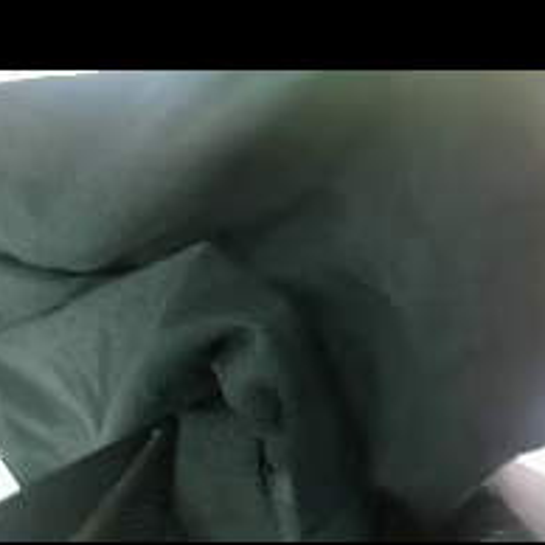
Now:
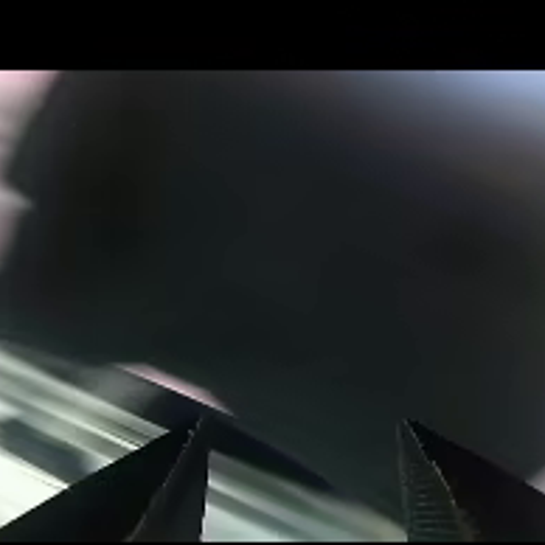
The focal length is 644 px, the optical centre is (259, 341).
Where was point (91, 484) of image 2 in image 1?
on the gripper
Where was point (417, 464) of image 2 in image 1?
on the gripper
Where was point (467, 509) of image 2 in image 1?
on the gripper
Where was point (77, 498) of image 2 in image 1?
on the gripper
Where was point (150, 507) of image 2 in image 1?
on the gripper
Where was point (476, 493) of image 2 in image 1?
on the gripper
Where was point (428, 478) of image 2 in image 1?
on the gripper
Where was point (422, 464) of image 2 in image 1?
on the gripper
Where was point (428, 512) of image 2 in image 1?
on the gripper
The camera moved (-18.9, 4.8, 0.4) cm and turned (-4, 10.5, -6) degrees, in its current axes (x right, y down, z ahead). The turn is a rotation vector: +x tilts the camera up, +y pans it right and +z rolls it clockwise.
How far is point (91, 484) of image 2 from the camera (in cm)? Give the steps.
Match in image 1: it moves with the camera, so can't triangulate
Depth by eye ≈ 11.9 cm
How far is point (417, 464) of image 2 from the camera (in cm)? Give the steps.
Match in image 1: it moves with the camera, so can't triangulate
Depth by eye ≈ 14.7 cm
